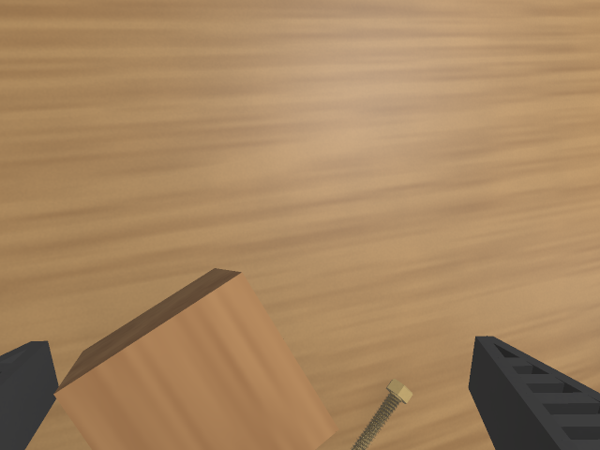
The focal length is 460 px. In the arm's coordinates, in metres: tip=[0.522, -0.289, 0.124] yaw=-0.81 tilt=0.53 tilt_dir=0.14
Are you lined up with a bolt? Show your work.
Bolt: pixel (383, 412)
Where the gripper would land: (237, 342)
Gap right in the picture ~ 0.047 m
Gap up in the picture ~ -0.025 m
Picture right, in the arm's axes = (cos(yaw), sin(yaw)) = (cos(-0.81), sin(-0.81)) = (0.689, -0.724)
Picture up, in the arm's axes = (-sin(yaw), cos(yaw)) = (0.724, 0.689)
Move = gap right * picture right + gap up * picture up = 0.047 * (0.689, -0.724) + (-0.025) * (0.724, 0.689) = (0.014, -0.051) m
New position = tip + move = (0.522, -0.289) + (0.014, -0.051) = (0.536, -0.340) m
Distance to move = sqrt(0.014**2 + (-0.051)**2) = 0.053 m
Lined up (within 0.02 m)? 0.053 >= 0.02, so no
